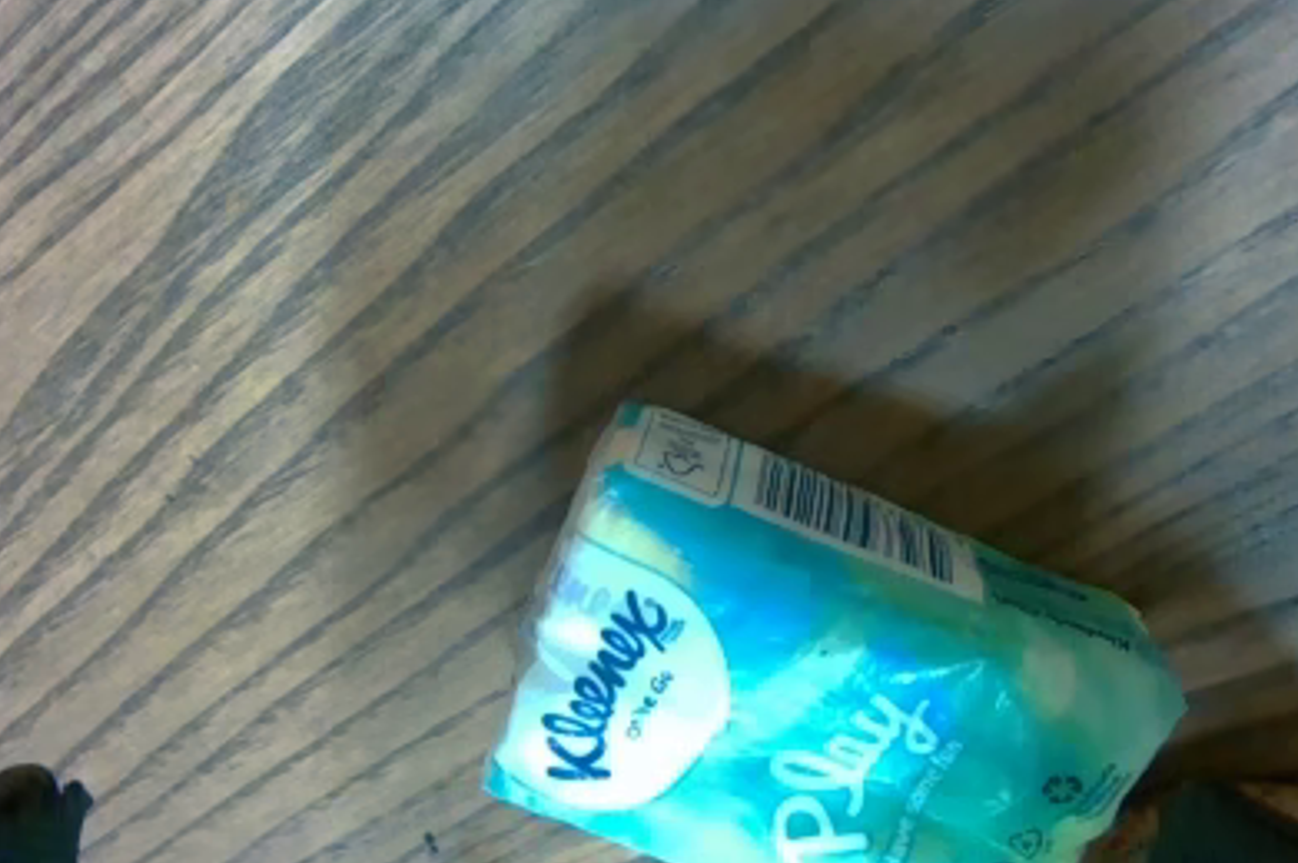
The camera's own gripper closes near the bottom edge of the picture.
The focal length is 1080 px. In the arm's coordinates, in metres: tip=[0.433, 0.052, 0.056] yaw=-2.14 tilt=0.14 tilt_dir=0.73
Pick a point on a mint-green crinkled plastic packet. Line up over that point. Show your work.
Mint-green crinkled plastic packet: pixel (838, 708)
Spot straight below the gripper: (674, 652)
Error right in the picture ≈ 0.018 m
Error up in the picture ≈ -0.005 m
Picture right, in the arm's axes = (cos(yaw), sin(yaw)) = (cos(-2.14), sin(-2.14)) = (-0.539, -0.842)
Picture up, in the arm's axes = (-sin(yaw), cos(yaw)) = (0.842, -0.539)
Move = error right * picture right + error up * picture up = 0.018 * (-0.539, -0.842) + (-0.005) * (0.842, -0.539) = (-0.014, -0.012) m
New position = tip + move = (0.433, 0.052) + (-0.014, -0.012) = (0.419, 0.040) m
Length of the move = sqrt((-0.014)^2 + (-0.012)^2) = 0.018 m
Already lined up (within 0.02 m)? 0.018 < 0.02, so yes
